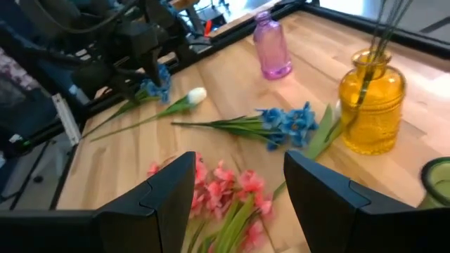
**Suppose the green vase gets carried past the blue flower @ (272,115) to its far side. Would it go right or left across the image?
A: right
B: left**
B

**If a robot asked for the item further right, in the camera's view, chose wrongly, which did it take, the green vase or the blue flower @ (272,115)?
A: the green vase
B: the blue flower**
B

